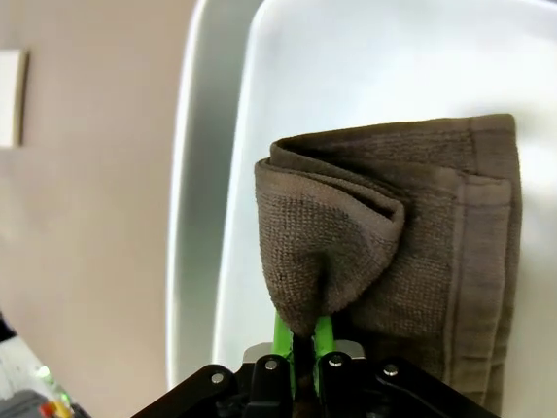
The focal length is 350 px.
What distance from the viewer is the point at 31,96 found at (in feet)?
0.957

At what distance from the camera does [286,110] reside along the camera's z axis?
15.3cm

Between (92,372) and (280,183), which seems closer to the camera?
(280,183)

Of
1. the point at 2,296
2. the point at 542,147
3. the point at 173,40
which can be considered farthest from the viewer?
the point at 2,296

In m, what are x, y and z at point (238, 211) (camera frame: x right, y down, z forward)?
(-0.020, 0.001, 0.173)

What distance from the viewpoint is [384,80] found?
13.1cm

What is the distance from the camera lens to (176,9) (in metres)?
0.180

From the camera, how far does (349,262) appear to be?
0.382 feet

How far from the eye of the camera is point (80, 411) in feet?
2.075

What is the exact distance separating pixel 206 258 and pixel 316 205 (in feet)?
0.278

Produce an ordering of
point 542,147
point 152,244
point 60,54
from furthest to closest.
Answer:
point 60,54 > point 152,244 > point 542,147

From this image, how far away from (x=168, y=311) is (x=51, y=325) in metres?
0.287

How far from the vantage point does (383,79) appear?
131 mm

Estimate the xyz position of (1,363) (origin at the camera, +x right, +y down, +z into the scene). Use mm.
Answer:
(-570, 309, 513)

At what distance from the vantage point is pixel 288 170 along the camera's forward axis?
0.392ft

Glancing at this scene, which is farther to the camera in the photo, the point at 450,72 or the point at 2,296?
the point at 2,296

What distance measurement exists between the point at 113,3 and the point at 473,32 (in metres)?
0.235

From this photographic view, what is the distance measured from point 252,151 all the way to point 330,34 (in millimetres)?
64

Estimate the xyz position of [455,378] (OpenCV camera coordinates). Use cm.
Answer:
(7.0, 6.7, 11.7)

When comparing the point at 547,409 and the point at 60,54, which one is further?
the point at 60,54

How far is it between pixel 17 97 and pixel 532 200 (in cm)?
42.2

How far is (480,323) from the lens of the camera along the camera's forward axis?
11.1 cm

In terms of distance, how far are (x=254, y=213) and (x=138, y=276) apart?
0.374 ft
